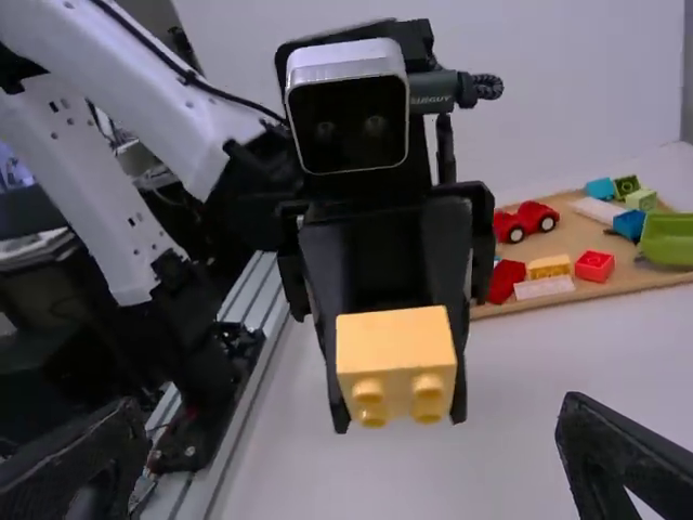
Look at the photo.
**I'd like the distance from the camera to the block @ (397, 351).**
Approx. 4.5 in

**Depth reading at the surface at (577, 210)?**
Approx. 25.0 in

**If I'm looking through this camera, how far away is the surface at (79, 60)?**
Approx. 10.8 in

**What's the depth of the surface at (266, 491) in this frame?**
Approx. 15.9 in

